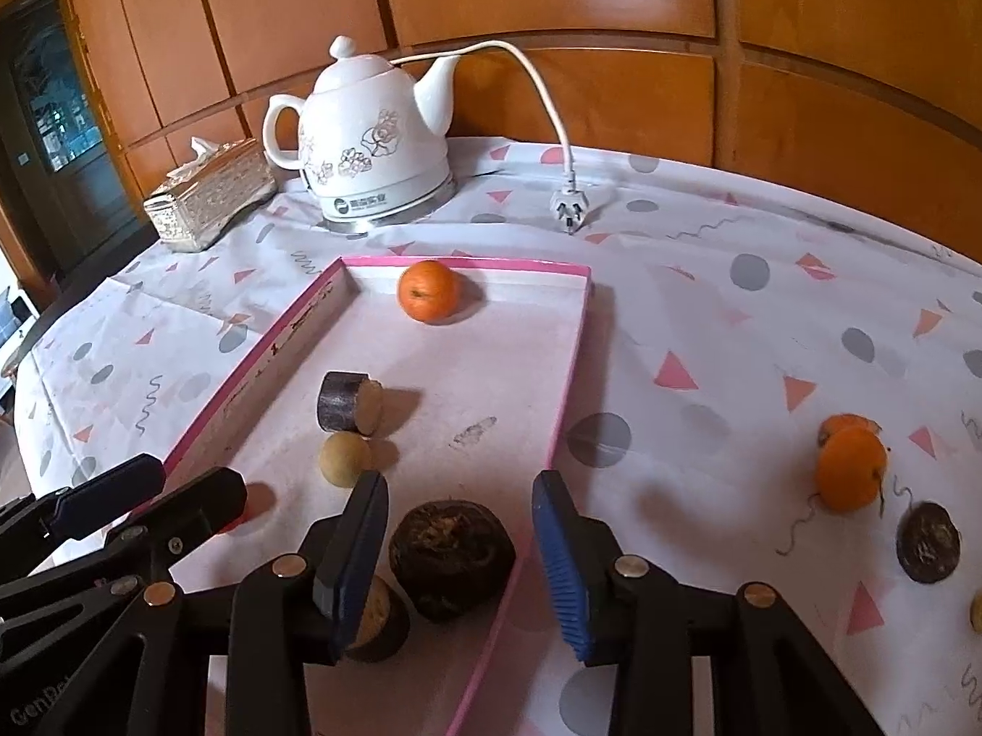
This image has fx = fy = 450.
> For the dark fruit @ 450,551 and the orange @ 426,289 to be equally far from the camera by moving only the orange @ 426,289, should the orange @ 426,289 go toward the camera or away from the camera?
(1) away from the camera
(2) toward the camera
2
> Imagine wiping the image blank with a sideways stroke beginning at the left border. Does the cloth @ 752,312 vanish ahead of the centre point?
(1) no
(2) yes
1
> If pixel rows were numbered from the bottom of the photo upward, which of the orange @ 426,289 or the dark fruit @ 450,551 would sit on a lower-numbered row?
(1) the orange
(2) the dark fruit
2
